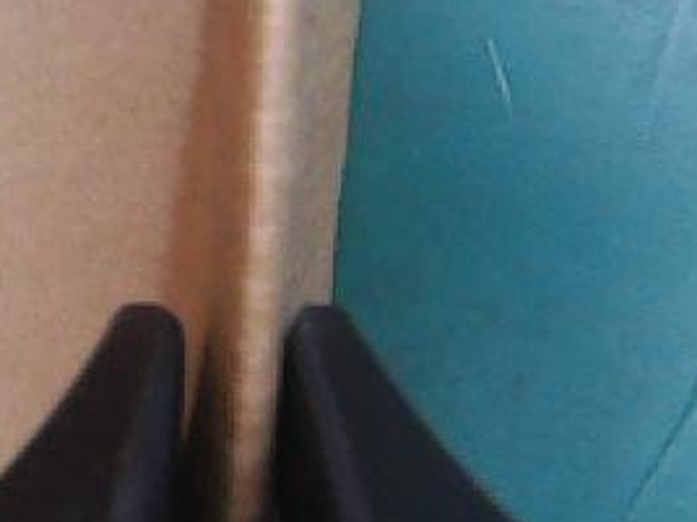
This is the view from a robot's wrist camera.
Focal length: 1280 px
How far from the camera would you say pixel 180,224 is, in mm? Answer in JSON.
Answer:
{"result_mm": 202}
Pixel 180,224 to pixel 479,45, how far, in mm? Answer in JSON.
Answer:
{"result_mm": 54}
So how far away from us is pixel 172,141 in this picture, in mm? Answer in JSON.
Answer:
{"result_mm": 198}
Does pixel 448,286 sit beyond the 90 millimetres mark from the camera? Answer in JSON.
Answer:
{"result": true}
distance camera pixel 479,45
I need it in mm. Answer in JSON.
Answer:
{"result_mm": 193}
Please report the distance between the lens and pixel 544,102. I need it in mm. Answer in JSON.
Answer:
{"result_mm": 194}
